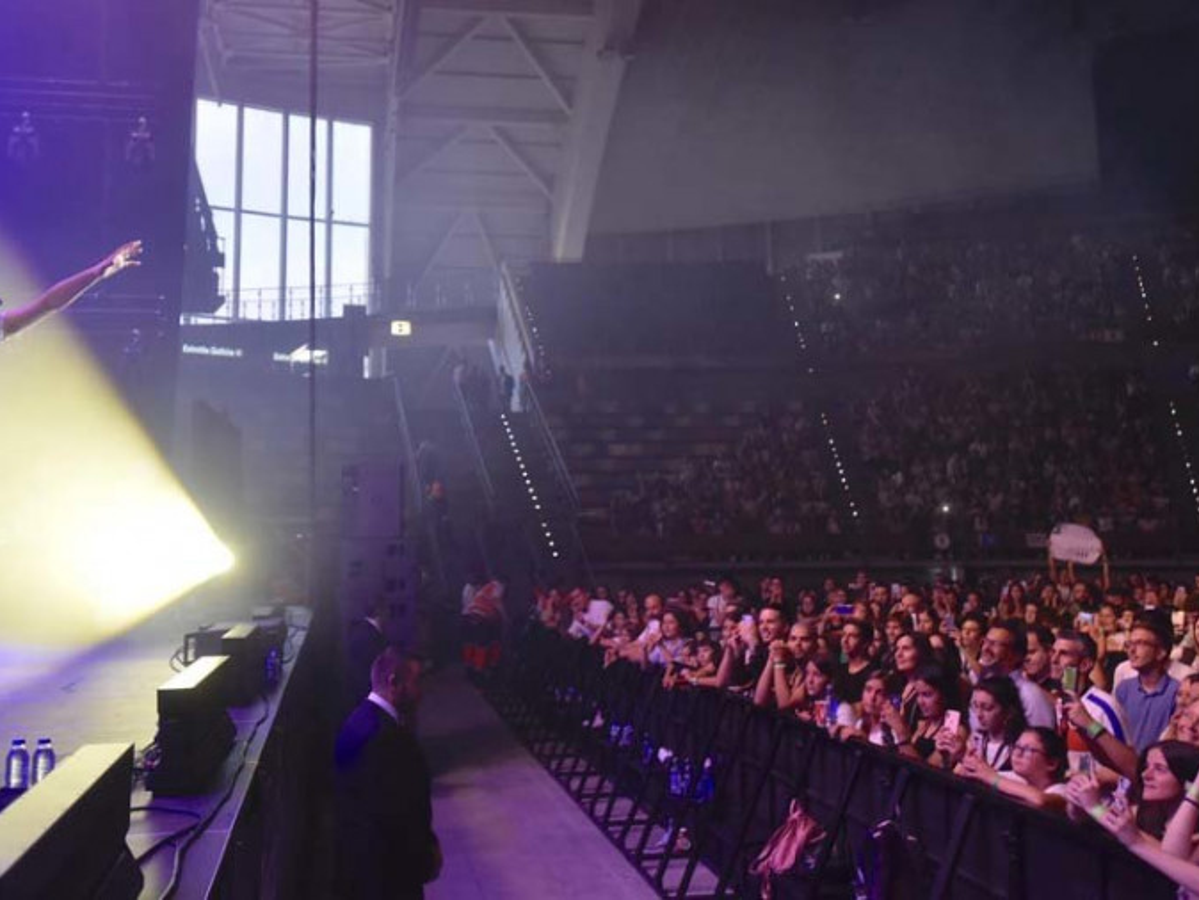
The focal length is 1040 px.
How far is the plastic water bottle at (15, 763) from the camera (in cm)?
278.9
